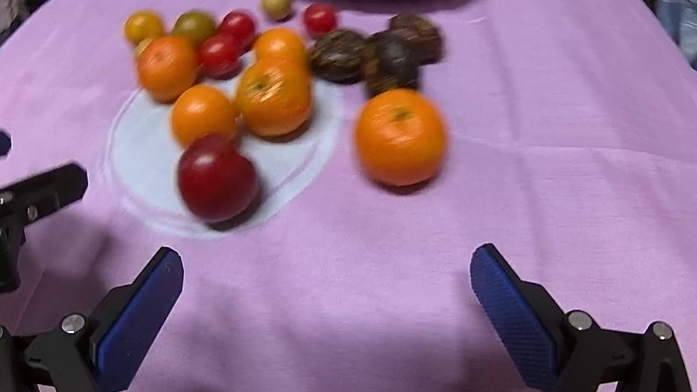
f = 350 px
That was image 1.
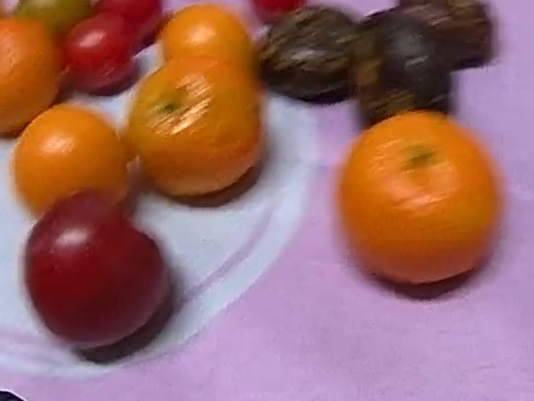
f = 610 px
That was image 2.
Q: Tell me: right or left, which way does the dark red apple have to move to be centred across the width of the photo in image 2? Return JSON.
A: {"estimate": "right"}
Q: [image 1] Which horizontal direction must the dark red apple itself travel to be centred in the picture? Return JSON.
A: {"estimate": "right"}
